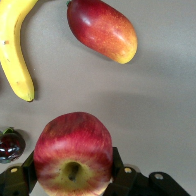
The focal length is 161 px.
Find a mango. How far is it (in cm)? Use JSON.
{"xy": [102, 28], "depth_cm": 21.4}
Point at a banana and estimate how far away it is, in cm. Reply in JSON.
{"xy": [12, 47], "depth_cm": 25.1}
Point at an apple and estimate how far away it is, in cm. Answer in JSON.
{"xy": [73, 154], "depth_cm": 11.4}
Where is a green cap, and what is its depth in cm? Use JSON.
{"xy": [8, 130], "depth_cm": 33.0}
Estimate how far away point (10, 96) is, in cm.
31.4
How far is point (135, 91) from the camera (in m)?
0.297
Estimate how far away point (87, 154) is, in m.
0.116
